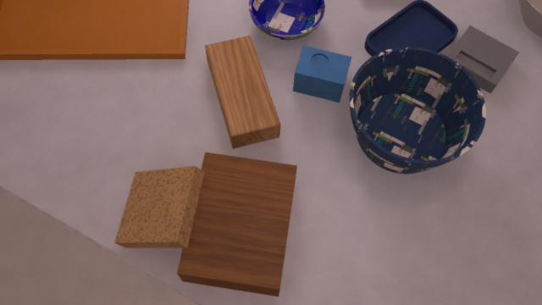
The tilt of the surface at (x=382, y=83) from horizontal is 73 degrees.
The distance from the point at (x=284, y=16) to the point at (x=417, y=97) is 21.6 centimeters.
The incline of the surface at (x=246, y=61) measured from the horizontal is 0 degrees.
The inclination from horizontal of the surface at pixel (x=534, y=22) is 60 degrees.
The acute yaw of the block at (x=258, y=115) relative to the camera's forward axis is 19 degrees.
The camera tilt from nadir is 26 degrees.
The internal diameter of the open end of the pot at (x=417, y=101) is 14.5 centimeters.
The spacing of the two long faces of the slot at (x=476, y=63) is 1.5 centimeters.
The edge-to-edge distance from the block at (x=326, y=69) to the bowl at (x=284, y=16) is 2.6 centimeters.
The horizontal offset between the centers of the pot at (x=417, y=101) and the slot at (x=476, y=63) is 14.0 centimeters.
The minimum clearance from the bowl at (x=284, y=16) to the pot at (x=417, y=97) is 10.6 centimeters.
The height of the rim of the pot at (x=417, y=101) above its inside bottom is 6.8 centimeters.
